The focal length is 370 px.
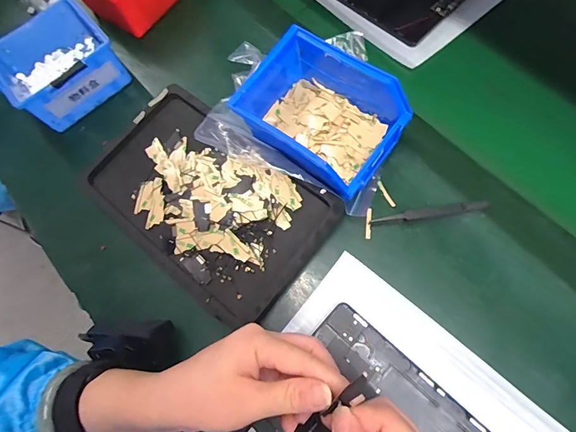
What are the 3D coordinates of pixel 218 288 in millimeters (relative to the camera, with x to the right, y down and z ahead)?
(-67, 70, 355)

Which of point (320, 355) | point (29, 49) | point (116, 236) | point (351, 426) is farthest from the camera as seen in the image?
point (29, 49)

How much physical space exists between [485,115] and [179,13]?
1.398ft

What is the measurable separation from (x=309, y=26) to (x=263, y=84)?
0.183 meters

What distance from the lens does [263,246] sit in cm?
36.1

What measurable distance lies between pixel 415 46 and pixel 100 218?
0.415 m

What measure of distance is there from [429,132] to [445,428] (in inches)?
11.29

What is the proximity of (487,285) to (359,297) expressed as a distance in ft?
0.383

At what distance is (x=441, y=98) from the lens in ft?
1.367

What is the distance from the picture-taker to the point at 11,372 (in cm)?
28.3

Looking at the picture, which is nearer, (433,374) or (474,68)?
(433,374)

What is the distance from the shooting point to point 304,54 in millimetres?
395

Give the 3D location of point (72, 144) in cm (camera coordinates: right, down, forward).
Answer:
(-29.2, -9.7, 50.2)

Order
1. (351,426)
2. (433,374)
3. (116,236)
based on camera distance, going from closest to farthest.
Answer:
(351,426) → (433,374) → (116,236)

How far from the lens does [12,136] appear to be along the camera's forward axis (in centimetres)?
51.9

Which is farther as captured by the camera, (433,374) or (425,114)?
(425,114)

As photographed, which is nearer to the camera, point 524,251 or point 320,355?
point 320,355

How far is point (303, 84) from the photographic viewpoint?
0.413 metres

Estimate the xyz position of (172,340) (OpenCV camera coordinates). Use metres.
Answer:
(-0.099, 0.106, 0.316)

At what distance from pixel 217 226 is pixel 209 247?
0.072 ft

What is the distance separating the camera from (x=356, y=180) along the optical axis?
346mm

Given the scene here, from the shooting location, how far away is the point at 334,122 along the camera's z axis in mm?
382

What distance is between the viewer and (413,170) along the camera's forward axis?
39.0cm
